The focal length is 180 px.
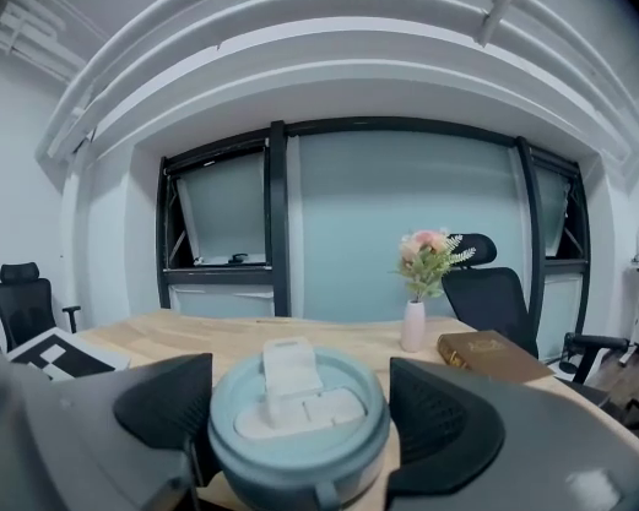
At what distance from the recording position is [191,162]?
1028 mm

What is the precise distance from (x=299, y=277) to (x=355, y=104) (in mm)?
1009

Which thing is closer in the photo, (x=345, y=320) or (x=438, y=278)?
(x=438, y=278)

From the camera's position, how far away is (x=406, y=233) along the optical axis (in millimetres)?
1003

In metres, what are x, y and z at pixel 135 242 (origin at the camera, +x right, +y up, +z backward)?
(-1.160, 0.111, -0.856)

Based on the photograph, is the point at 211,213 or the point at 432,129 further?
the point at 211,213

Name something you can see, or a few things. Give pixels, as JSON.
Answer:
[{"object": "lid", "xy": [297, 431]}]

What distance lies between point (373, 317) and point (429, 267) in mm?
694

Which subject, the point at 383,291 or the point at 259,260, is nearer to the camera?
the point at 383,291

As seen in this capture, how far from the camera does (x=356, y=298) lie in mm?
1032

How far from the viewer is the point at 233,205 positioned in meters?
1.202

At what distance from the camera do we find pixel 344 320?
3.420 feet

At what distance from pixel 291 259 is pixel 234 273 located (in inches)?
13.75

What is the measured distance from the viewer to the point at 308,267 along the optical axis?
1054mm

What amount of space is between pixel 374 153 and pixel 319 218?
512mm

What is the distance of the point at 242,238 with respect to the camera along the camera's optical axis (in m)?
1.269

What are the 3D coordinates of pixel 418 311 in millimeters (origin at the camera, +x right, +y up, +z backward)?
(243, -132, -416)

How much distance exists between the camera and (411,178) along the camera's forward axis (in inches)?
39.57
